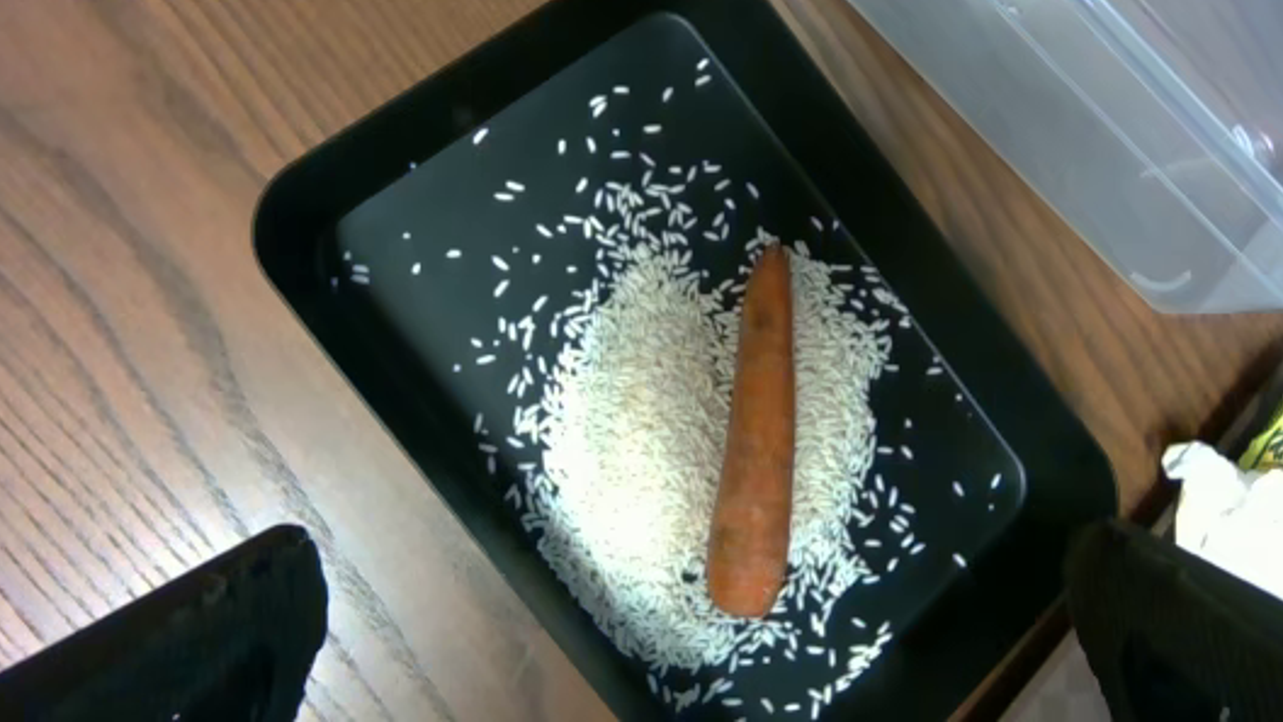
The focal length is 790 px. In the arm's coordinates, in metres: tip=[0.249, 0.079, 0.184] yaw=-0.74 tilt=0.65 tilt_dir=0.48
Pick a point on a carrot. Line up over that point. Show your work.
Carrot: pixel (747, 550)
Where the gripper would land: (549, 456)
Error right in the image ≈ 0.063 m
Error up in the image ≈ -0.029 m
Image right, in the arm's axes = (cos(yaw), sin(yaw)) = (cos(-0.74), sin(-0.74)) = (0.738, -0.674)
Image up, in the arm's axes = (-sin(yaw), cos(yaw)) = (0.674, 0.738)
Move = error right × image right + error up × image up = 0.063 × (0.738, -0.674) + (-0.029) × (0.674, 0.738) = (0.027, -0.064) m
Goal = tip + move = (0.249, 0.079) + (0.027, -0.064) = (0.276, 0.015) m
Length of the move = √(0.027² + (-0.064)²) = 0.069 m
Lined up before the move (within 0.02 m)? 0.069 ≥ 0.02, so no
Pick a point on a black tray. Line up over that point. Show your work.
Black tray: pixel (667, 13)
Where the gripper would land: (549, 456)
Error right in the image ≈ 0.037 m
Error up in the image ≈ 0.168 m
Image right, in the arm's axes = (cos(yaw), sin(yaw)) = (cos(-0.74), sin(-0.74)) = (0.738, -0.674)
Image up, in the arm's axes = (-sin(yaw), cos(yaw)) = (0.674, 0.738)
Move = error right × image right + error up × image up = 0.037 × (0.738, -0.674) + 0.168 × (0.674, 0.738) = (0.141, 0.099) m
Goal = tip + move = (0.249, 0.079) + (0.141, 0.099) = (0.390, 0.178) m
Length of the move = √(0.141² + 0.099²) = 0.172 m
Lined up before the move (within 0.02 m)? 0.172 ≥ 0.02, so no
